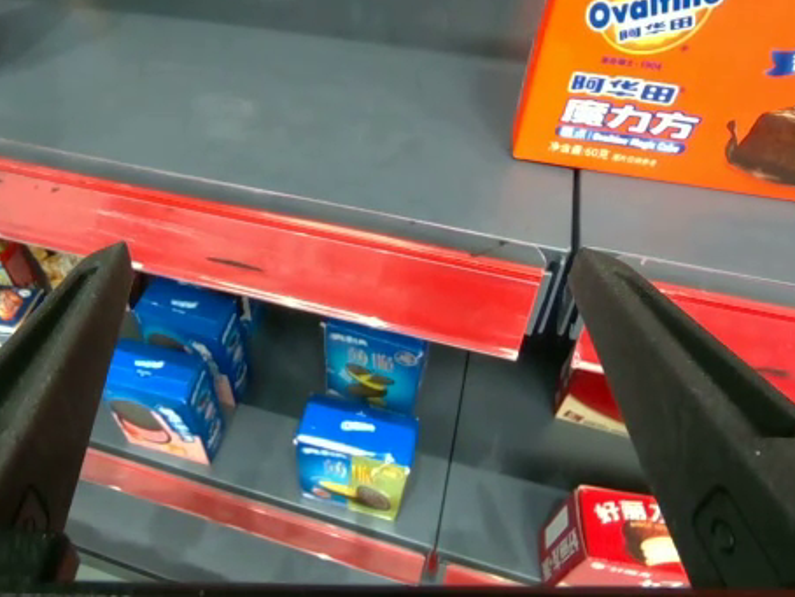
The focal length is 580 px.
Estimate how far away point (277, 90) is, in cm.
29.9
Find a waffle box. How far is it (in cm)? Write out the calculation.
Position in the image: (354, 440)
Edge pixels: (295, 439), (408, 470)
Size in pixels = √((408 - 295)² + (470 - 439)²) = 117 px
Real size ≈ 9.4 cm
Depth = focal length × real size / size in pixels = 580 × 9.4 / 117 = 46.6 cm
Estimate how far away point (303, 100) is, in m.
0.292
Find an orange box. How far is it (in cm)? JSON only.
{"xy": [699, 86], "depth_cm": 20.9}
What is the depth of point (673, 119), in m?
0.221
